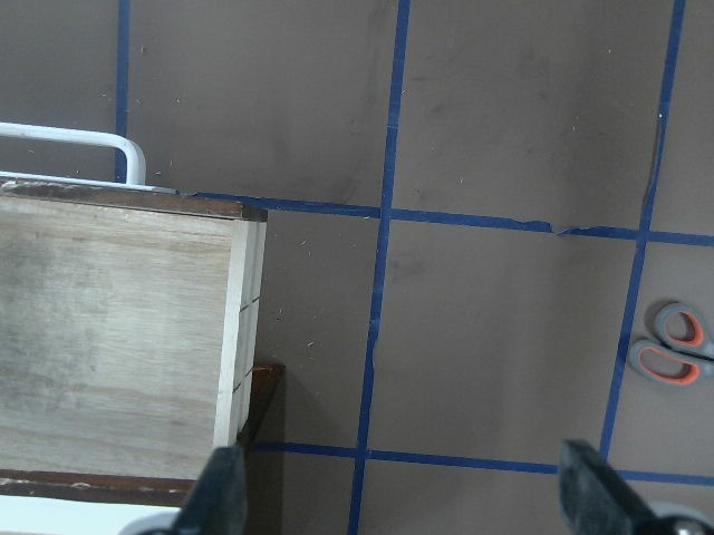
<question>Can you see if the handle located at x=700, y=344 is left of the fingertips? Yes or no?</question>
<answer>no</answer>
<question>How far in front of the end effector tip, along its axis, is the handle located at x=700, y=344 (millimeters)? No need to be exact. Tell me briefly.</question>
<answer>About 324mm along the axis.</answer>
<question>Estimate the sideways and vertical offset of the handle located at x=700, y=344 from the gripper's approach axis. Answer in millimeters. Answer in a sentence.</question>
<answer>It's 305mm to the right and 47mm down in the gripper's frame.</answer>
